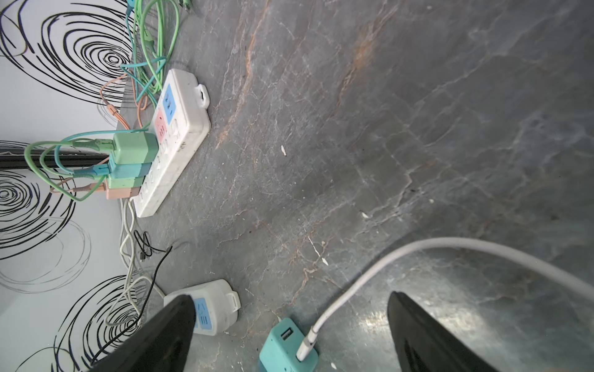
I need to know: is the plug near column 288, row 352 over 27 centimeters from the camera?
no

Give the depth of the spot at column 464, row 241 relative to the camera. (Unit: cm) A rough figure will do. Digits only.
10

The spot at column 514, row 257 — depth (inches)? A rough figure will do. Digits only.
4

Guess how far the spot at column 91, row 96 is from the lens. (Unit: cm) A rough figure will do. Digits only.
56

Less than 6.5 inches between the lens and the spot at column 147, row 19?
no

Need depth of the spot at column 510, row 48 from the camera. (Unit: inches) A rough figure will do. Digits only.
3

